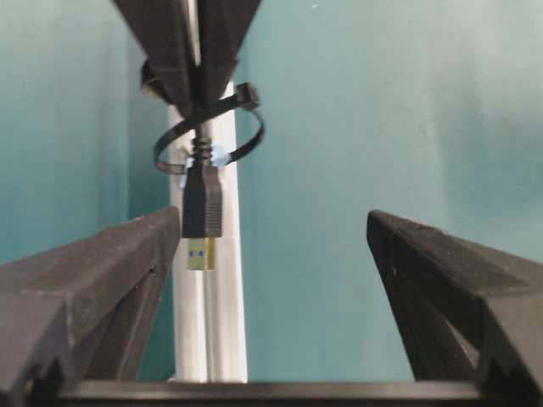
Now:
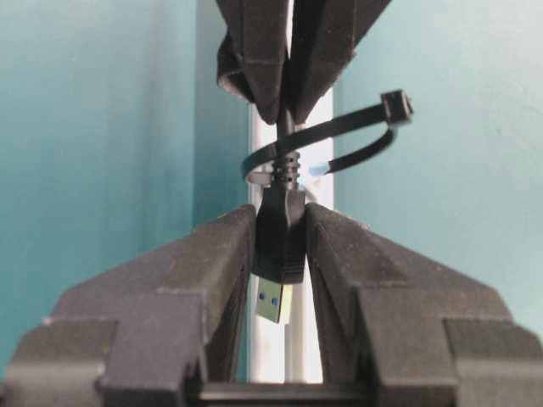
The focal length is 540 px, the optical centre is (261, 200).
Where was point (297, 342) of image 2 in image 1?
[210, 301]
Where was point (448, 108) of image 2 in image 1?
[339, 117]
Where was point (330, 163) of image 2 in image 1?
[230, 154]
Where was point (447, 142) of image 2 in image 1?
[339, 143]
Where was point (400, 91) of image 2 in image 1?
[247, 83]
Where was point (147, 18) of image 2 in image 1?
[90, 51]
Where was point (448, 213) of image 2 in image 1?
[341, 200]
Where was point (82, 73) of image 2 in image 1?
[37, 95]
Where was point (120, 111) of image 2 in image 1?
[67, 125]
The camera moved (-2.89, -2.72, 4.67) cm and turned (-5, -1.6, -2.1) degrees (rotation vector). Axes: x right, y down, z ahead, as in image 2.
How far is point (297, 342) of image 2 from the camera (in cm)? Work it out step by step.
In image 1: (210, 301)
Lens distortion: small
Without the rotation = (210, 301) rotated by (5, 1.6, 2.1) degrees = (223, 251)
Parallax in y = 251 - 342 = -91 px
Pixels from centre = 251 - 200 = 51 px
Depth = (focal length * move down - pixels from centre * move ahead) / parallax = (540 * (-2.72) - 51 * 4.67) / (-91) = (-1468.8 - 238.17) / (-91) = -1706.97 / (-91) = 18.8 cm
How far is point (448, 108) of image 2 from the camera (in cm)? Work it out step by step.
In image 1: (339, 117)
Lens distortion: small
Without the rotation = (339, 117) rotated by (5, 1.6, 2.1) degrees = (360, 71)
Parallax in x = 360 - 448 = -88 px
Pixels from centre = 360 - 261 = 99 px
Depth = (focal length * move right - pixels from centre * move ahead) / parallax = (540 * (-2.89) - 99 * 4.67) / (-88) = (-1560.6 - 462.33) / (-88) = -2022.93 / (-88) = 23.0 cm
